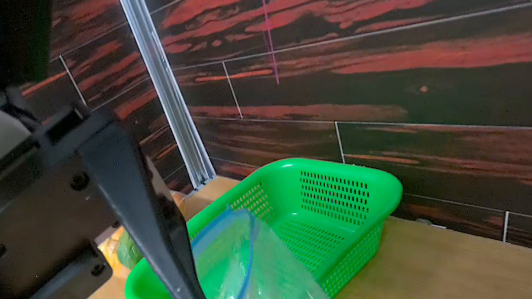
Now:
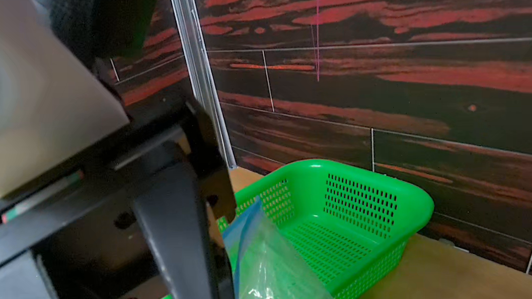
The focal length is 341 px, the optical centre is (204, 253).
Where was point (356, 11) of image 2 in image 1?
[302, 13]
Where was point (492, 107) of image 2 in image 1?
[442, 85]
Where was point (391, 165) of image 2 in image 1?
[359, 155]
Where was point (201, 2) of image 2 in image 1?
[160, 24]
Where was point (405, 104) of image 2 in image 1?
[361, 93]
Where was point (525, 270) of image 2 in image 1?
[502, 238]
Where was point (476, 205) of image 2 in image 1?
[444, 181]
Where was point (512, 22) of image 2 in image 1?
[445, 3]
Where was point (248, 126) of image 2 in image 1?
[221, 136]
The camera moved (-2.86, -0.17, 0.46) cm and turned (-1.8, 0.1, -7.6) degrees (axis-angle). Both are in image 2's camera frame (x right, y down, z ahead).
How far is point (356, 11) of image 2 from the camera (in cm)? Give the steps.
Match in image 1: (302, 13)
Lens distortion: small, but non-square pixels can throw off triangulation
Estimated depth ≈ 45.3 cm
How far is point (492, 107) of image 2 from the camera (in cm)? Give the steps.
Match in image 1: (442, 85)
Lens distortion: small, but non-square pixels can throw off triangulation
Estimated depth ≈ 38.2 cm
